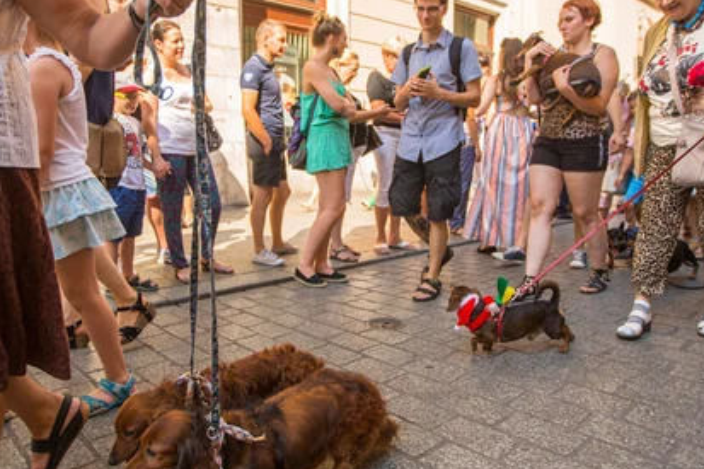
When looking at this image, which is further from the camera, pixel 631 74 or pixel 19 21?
pixel 631 74

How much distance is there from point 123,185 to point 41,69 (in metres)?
2.13

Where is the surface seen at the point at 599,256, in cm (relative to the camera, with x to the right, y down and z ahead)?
(216, 19, 481)

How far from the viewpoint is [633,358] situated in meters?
3.17

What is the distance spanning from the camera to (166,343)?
353cm

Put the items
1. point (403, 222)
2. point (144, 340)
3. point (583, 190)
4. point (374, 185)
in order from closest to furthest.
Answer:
point (144, 340), point (583, 190), point (403, 222), point (374, 185)

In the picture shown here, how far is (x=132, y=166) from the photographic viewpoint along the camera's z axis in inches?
175

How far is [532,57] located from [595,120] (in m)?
0.79

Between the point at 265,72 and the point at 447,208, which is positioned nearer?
the point at 447,208

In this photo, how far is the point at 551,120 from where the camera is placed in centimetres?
445

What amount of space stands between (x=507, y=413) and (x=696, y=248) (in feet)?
16.3

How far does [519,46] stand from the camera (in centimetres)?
531

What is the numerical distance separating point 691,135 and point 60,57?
3.41 m

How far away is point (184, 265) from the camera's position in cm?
504

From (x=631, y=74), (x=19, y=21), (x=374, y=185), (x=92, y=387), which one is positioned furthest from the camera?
(x=631, y=74)

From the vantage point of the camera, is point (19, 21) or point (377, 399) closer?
point (19, 21)

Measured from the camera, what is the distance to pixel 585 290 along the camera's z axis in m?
4.69

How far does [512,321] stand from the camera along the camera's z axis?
325cm

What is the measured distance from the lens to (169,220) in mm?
5022

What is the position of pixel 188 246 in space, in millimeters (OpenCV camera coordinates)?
(-1783, 140, 6478)

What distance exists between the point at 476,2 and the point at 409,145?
9853mm

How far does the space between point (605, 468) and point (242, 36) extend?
8925 millimetres

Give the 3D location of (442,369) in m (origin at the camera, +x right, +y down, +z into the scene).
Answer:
(0.50, 0.74, 3.10)
